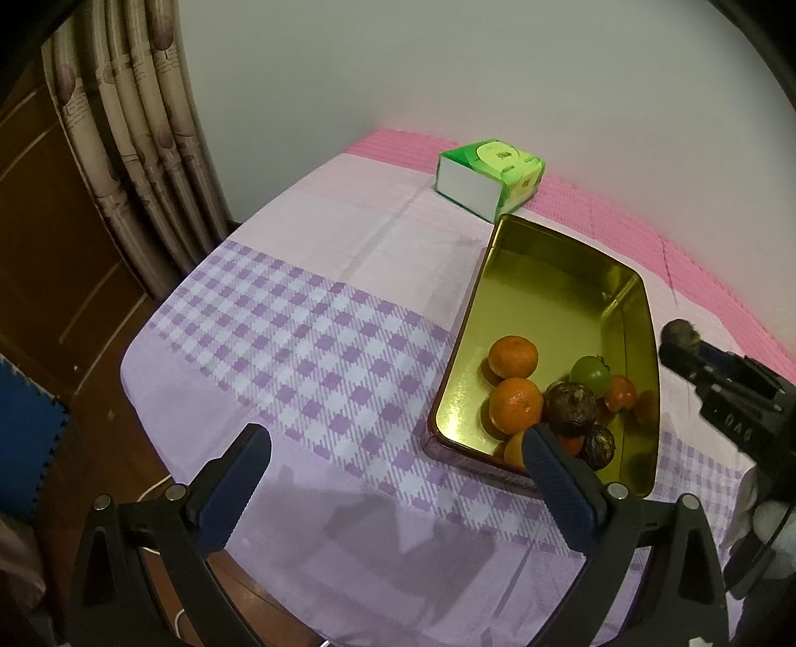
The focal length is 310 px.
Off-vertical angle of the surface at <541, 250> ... 3°
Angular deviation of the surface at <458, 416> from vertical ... 88°
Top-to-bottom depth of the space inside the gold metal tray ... 0.045 m
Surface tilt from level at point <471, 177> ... 87°
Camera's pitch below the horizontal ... 56°
